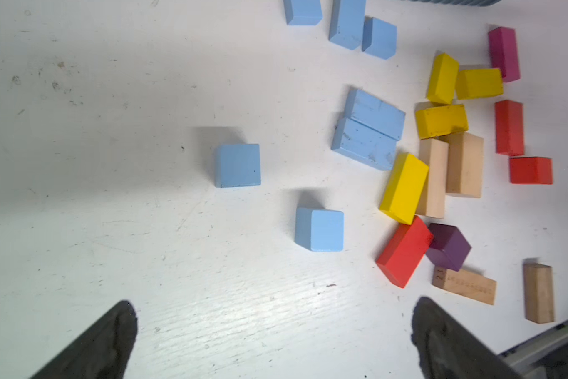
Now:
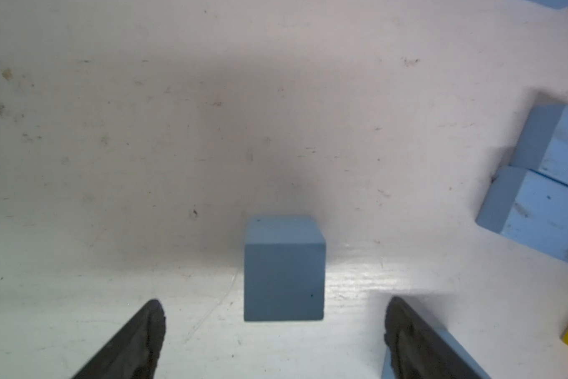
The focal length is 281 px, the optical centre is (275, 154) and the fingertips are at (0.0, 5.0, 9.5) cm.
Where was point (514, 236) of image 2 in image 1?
[346, 149]
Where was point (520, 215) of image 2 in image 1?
[346, 138]
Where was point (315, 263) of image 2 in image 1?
[255, 155]
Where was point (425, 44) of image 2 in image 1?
[297, 62]
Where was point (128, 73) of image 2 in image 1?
[141, 68]
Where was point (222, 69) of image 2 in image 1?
[196, 68]
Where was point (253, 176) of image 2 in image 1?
[215, 126]
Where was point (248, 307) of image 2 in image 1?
[222, 180]
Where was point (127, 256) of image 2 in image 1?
[139, 176]
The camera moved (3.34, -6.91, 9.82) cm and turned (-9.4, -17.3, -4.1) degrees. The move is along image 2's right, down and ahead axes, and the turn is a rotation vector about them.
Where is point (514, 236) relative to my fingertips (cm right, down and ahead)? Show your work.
Same point in image 1: (346, 149)
Lens distortion: small
With the camera's turn undone = (346, 149) rotated by (9.4, 17.3, 4.1) degrees = (451, 107)
Parallax in y = 107 - 236 = -129 px
Pixels from centre = 107 - 154 = -47 px
Depth = (focal length * move down - pixels from centre * move ahead) / parallax = (281 * (-6.91) - (-47) * 9.82) / (-129) = (-1941.71 - (-461.54)) / (-129) = -1480.17 / (-129) = 11.5 cm
Right of the camera ≈ 9.8 cm
Down from the camera ≈ 3.2 cm
From the fingertips = (right, down, depth) - fingertips = (9.8, 3.2, 11.5) - (0.0, 5.0, 9.5) = (9.8, -1.8, 2.0) cm
Would closing now pinch that exact spot? no
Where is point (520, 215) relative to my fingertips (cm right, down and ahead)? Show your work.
Same point in image 1: (346, 138)
Lens distortion: small
With the camera's turn undone = (346, 138) rotated by (9.4, 17.3, 4.1) degrees = (453, 94)
Parallax in y = 94 - 215 = -121 px
Pixels from centre = 94 - 154 = -60 px
Depth = (focal length * move down - pixels from centre * move ahead) / parallax = (281 * (-6.91) - (-60) * 9.82) / (-121) = (-1941.71 - (-589.2)) / (-121) = -1352.51 / (-121) = 11.2 cm
Right of the camera = (x - centre x) * depth / focal length = (520 - 275) * 11.2 / 281 = 9.8 cm
Down from the camera = (y - centre y) * depth / focal length = (215 - 154) * 11.2 / 281 = 2.4 cm
From the fingertips = (right, down, depth) - fingertips = (9.8, 2.4, 11.2) - (0.0, 5.0, 9.5) = (9.8, -2.6, 1.7) cm
Would closing now pinch that exact spot? no
